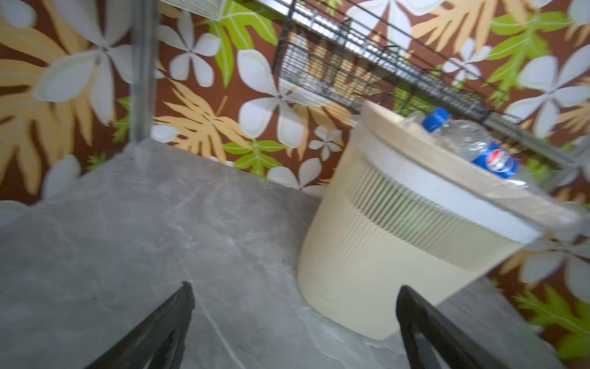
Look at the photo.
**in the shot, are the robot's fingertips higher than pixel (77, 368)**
Yep.

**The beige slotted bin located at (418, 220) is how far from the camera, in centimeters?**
The depth is 22.9 centimeters.

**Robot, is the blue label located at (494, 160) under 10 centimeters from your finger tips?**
nope

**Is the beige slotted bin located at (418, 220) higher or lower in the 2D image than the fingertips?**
The beige slotted bin located at (418, 220) is higher in the 2D image.

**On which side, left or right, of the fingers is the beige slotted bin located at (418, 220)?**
For the beige slotted bin located at (418, 220), it's right.

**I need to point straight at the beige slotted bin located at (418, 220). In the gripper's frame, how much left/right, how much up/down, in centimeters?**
In the gripper's frame, pointing the fingers straight at the beige slotted bin located at (418, 220) calls for a shift of 14.1 centimeters right and 5.0 centimeters down.

